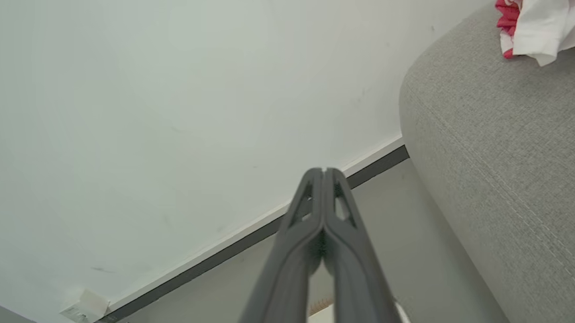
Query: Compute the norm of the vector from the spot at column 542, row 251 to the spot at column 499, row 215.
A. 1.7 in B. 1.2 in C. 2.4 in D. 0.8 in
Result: A
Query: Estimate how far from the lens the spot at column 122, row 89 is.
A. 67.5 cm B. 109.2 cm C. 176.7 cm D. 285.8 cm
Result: A
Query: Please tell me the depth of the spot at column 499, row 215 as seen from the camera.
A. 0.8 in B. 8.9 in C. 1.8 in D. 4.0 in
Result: B
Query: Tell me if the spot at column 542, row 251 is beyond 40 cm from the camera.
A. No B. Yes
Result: A
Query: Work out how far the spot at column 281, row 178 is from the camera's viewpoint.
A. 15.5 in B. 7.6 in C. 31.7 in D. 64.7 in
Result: C
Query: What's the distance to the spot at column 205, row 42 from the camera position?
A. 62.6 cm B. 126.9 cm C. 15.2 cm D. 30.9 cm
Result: A
